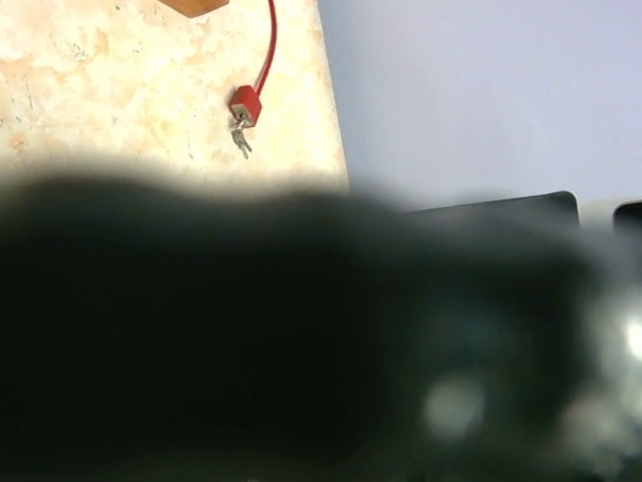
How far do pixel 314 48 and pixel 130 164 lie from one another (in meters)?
0.408

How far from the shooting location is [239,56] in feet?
1.714

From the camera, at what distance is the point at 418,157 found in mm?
747

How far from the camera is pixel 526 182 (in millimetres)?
692

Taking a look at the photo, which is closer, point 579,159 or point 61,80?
point 61,80

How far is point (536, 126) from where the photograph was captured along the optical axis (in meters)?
0.670

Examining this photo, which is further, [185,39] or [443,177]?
[443,177]

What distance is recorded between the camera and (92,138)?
1.143ft

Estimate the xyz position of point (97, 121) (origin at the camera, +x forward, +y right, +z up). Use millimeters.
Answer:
(353, -168, 90)

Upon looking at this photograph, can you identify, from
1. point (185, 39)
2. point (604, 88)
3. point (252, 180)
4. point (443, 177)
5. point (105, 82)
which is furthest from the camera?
point (443, 177)

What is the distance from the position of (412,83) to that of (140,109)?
0.458 m

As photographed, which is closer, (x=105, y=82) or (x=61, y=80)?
(x=61, y=80)

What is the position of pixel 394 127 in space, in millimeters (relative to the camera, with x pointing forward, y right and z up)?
(751, 114, 176)

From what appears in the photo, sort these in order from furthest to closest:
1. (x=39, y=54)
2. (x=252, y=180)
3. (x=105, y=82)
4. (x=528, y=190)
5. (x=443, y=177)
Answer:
(x=443, y=177) → (x=528, y=190) → (x=252, y=180) → (x=105, y=82) → (x=39, y=54)

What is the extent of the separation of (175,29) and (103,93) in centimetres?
11.6

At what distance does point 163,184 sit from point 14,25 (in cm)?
15.4

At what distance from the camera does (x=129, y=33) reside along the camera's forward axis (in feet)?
1.264

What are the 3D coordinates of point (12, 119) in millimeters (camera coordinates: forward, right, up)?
(296, -197, 78)

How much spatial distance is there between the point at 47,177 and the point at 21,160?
0.77 inches

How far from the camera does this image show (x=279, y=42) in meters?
0.602

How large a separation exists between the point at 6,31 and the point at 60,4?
51mm

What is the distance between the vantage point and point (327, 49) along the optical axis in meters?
0.755

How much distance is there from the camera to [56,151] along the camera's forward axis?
321 mm
